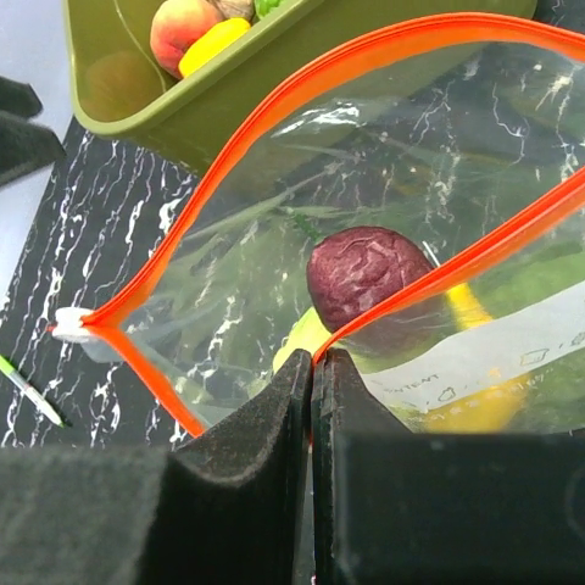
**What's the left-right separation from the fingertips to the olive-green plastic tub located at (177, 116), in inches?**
4.1 inches left.

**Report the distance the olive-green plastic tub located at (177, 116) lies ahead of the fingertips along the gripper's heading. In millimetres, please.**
~256 millimetres.

